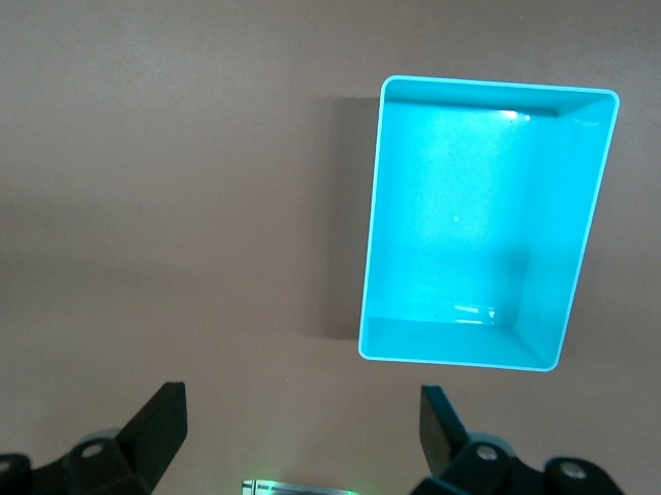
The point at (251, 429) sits sixty-three centimetres from the camera.
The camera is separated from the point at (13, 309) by fifty-nine centimetres.
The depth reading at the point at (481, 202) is fifty-three centimetres.
